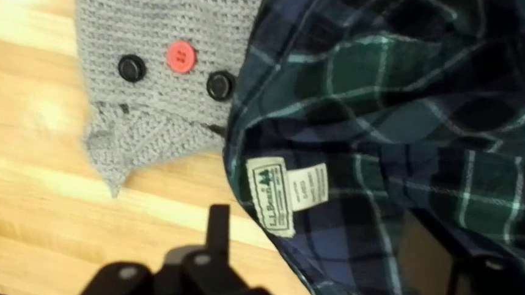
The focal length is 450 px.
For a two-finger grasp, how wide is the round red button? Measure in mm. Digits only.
19
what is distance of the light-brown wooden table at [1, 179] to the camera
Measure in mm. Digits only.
393
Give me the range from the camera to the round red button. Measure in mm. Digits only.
276
